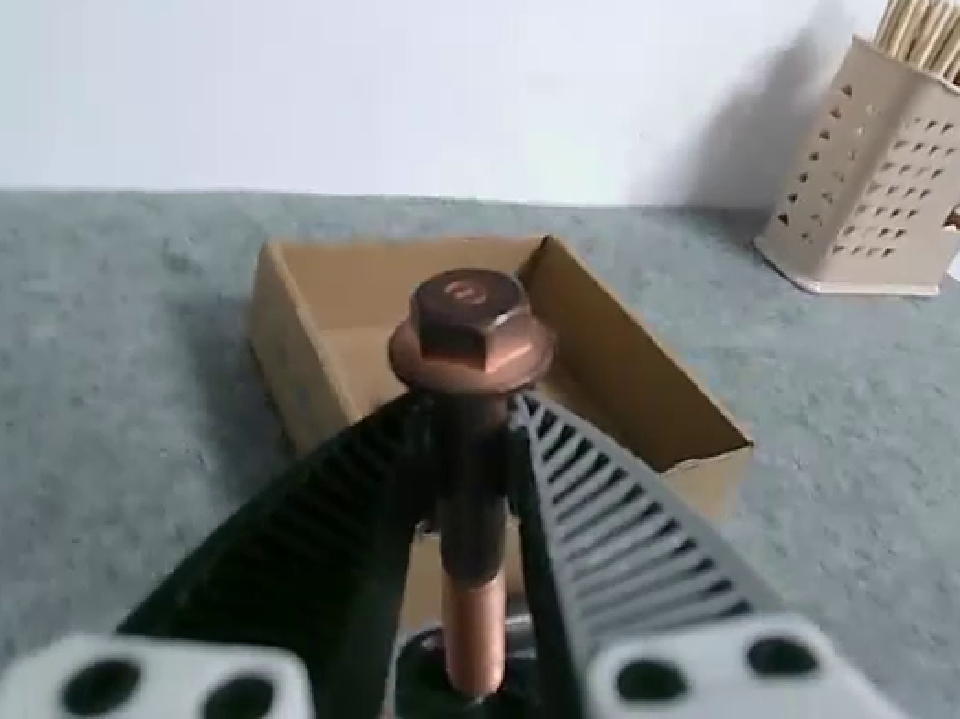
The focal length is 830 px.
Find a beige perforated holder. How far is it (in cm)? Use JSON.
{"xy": [911, 167], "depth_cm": 53.4}
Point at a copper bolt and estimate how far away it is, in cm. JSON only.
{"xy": [470, 331], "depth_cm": 11.1}
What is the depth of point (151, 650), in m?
0.076
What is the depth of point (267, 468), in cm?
30.8
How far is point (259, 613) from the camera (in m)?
0.086
